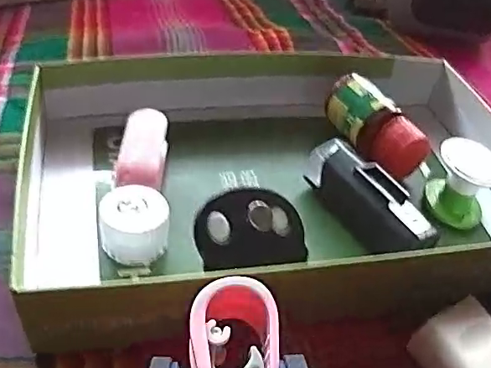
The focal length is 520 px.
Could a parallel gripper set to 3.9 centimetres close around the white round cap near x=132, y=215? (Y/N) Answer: Y
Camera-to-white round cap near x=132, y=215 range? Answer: Roughly 19.4 centimetres
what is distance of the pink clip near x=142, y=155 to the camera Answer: Roughly 21.3 centimetres
